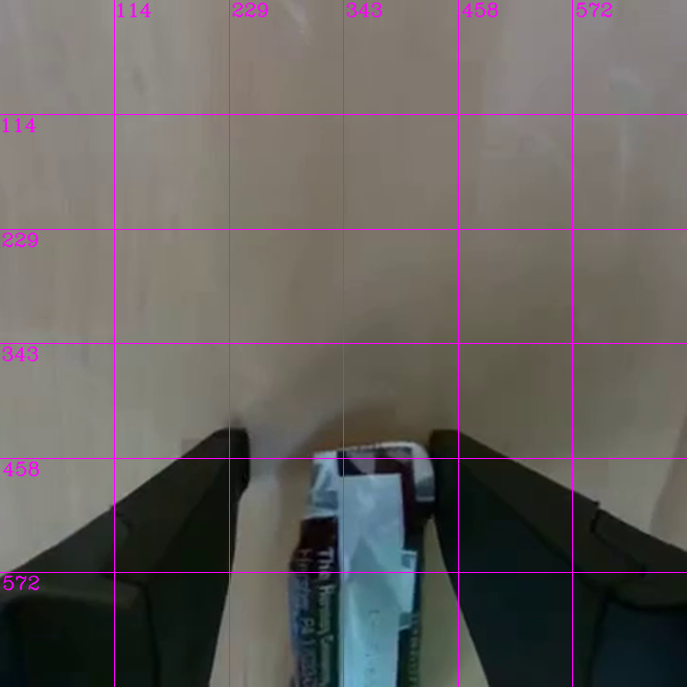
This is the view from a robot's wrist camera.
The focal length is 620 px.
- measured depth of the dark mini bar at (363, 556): 3.6 in.
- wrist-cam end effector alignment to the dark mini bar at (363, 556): Right 0.1 in; down 0.2 in.
